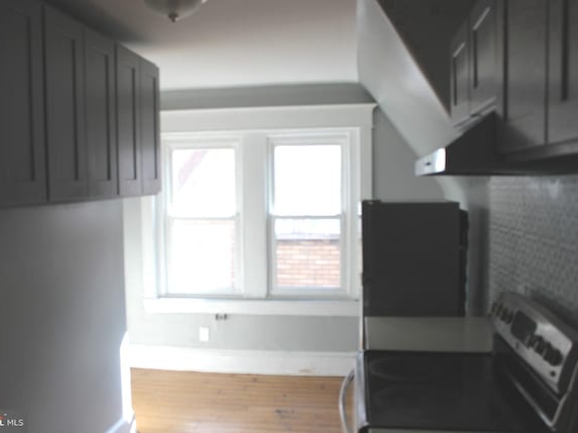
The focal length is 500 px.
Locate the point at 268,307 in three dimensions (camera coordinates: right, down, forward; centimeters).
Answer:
(-17, 75, 409)

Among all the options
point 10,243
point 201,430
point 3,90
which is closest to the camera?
point 3,90

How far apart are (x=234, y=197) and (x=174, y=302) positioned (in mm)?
1026

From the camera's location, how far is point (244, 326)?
4.14m

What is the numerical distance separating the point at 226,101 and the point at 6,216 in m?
2.31

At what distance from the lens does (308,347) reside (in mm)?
4100

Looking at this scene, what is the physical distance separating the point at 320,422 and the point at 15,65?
2732 millimetres

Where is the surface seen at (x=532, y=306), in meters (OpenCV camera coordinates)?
(0.77, 0.28, 1.57)

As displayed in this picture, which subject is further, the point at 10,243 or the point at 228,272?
the point at 228,272

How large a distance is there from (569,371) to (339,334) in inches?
114

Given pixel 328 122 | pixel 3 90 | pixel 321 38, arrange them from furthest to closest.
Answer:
pixel 328 122, pixel 321 38, pixel 3 90

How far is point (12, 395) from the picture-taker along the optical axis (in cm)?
201

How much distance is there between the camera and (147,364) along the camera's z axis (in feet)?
14.0

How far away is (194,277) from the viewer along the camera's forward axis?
14.2ft

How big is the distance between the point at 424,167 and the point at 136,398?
9.99 ft

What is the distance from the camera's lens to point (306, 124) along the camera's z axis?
394 centimetres

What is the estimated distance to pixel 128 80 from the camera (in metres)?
2.60

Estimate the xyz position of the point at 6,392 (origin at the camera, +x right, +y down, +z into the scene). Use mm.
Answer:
(-1131, 708, 1973)

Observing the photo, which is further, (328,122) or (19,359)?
(328,122)

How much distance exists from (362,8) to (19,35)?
4.58 feet

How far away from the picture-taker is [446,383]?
5.53ft

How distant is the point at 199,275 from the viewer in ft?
14.1
